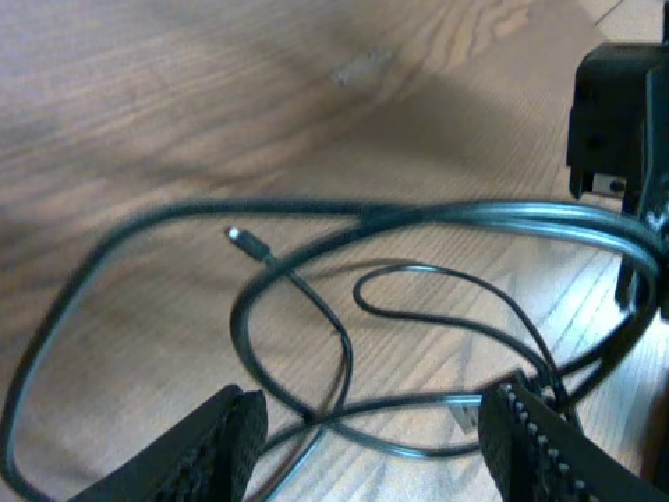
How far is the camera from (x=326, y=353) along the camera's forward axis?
0.930 ft

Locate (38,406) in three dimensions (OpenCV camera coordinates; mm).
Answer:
(-134, 71, 217)

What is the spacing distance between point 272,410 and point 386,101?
27.4 centimetres

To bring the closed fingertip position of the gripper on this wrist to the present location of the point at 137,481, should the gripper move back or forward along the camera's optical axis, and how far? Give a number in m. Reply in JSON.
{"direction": "back", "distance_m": 0.033}

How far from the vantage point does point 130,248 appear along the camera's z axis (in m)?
0.260

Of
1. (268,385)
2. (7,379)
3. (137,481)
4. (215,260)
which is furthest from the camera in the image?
(215,260)

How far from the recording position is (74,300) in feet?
0.781

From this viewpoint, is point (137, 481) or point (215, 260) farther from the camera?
point (215, 260)

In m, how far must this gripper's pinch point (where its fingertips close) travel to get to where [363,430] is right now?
0.194

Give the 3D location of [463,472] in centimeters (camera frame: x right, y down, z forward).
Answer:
(8.5, 14.5, 29.0)

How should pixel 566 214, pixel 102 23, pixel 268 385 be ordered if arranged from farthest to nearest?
pixel 102 23 > pixel 268 385 > pixel 566 214

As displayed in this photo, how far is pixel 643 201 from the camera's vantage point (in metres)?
0.112

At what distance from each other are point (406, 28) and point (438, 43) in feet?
0.128

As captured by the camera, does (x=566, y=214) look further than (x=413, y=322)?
No

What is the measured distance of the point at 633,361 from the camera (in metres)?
0.407

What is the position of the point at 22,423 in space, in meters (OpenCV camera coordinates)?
(-0.137, 0.076, 0.212)

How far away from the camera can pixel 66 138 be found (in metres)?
0.269

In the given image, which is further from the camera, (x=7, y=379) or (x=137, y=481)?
(x=7, y=379)

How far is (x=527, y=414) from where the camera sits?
0.079m

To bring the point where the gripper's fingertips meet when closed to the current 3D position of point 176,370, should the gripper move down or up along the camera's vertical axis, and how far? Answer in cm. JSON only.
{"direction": "down", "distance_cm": 2.9}

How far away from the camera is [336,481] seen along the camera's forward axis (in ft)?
0.840

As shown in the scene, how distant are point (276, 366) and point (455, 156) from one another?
253 mm

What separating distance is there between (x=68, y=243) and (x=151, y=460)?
21.6 centimetres

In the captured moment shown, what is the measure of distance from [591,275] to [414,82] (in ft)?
0.845

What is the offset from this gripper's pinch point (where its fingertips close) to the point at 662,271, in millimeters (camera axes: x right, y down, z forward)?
(70, -29, 5)

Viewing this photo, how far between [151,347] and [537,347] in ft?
0.946

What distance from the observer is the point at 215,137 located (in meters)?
0.310
